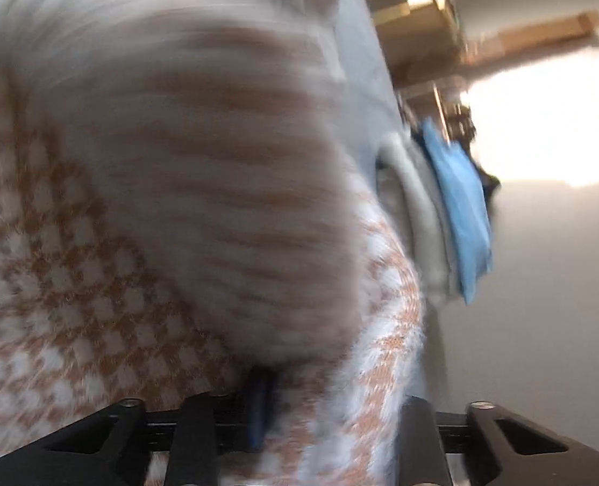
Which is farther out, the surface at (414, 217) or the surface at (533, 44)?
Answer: the surface at (533, 44)
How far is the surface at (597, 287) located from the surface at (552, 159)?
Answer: around 0.57 m
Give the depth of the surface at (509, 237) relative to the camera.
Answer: around 1.55 m
